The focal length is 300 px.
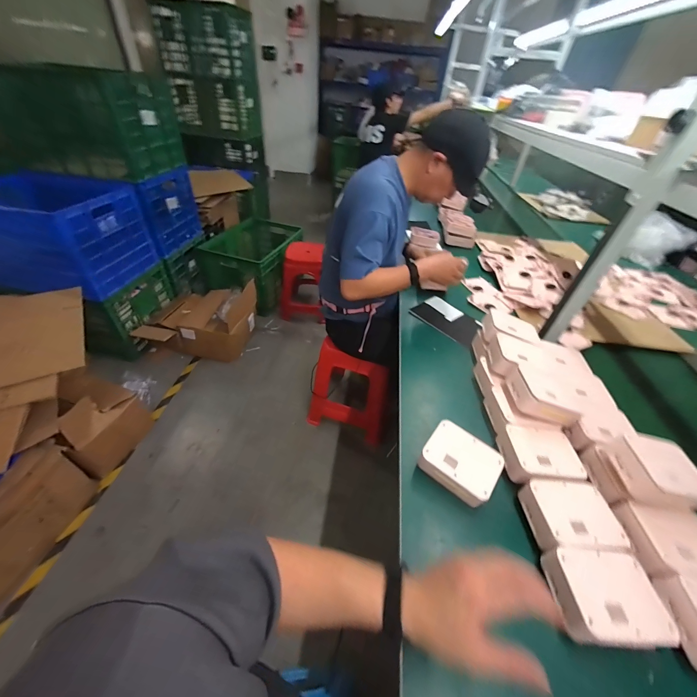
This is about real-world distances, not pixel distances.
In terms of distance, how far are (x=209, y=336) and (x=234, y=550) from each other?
1.536 metres

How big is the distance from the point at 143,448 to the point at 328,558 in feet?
4.217

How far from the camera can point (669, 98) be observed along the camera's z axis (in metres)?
0.749

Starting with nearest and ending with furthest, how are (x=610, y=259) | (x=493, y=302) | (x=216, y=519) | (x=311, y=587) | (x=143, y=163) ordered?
(x=311, y=587), (x=610, y=259), (x=493, y=302), (x=216, y=519), (x=143, y=163)

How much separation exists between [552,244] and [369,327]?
3.692 feet

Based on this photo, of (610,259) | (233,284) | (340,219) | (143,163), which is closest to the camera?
(610,259)

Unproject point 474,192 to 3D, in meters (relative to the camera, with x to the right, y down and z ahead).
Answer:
(0.364, -0.448, 0.864)

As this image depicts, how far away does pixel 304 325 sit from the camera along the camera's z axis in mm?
2162

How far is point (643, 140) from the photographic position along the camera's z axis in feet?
2.584

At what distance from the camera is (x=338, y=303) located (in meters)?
1.072

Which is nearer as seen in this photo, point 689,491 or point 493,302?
point 689,491

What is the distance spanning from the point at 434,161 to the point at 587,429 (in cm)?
73.2

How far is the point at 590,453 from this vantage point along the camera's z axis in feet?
1.845

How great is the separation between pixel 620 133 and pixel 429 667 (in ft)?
4.348

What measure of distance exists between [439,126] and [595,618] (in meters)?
0.961

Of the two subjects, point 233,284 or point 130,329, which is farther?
point 233,284

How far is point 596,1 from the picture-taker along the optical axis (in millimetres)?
1583

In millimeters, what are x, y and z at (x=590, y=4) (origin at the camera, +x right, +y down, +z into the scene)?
(1283, -1828, 1593)

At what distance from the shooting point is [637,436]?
57.1 cm

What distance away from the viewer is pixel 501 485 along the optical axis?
54.2 centimetres

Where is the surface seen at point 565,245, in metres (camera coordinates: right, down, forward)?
(1.049, -0.499, 1.449)

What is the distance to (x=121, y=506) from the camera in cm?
111.8

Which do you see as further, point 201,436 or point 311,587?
point 201,436
